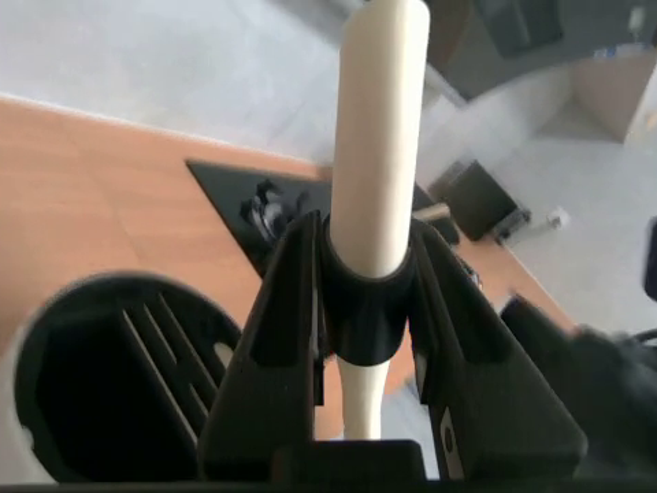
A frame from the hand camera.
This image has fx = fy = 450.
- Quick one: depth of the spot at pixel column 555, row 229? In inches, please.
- Around 75.3 in.
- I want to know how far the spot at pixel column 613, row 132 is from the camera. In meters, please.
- Around 1.762 m.
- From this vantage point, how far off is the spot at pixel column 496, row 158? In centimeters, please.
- Around 190.6 cm.
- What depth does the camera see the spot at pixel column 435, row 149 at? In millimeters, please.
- Around 1465 mm.
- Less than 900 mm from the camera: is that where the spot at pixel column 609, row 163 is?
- Nope.
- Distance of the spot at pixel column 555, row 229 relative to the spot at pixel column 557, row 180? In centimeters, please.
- Around 21.2 cm.
